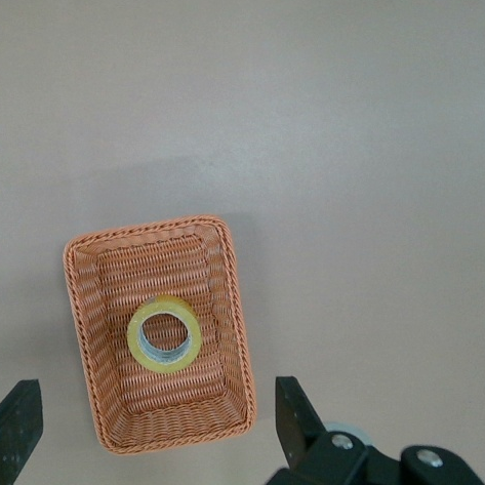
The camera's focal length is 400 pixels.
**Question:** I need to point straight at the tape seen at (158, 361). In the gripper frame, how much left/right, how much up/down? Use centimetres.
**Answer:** 2.5 cm to the left, 17.1 cm down

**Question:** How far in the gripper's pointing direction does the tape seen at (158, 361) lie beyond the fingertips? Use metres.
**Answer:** Roughly 0.414 m

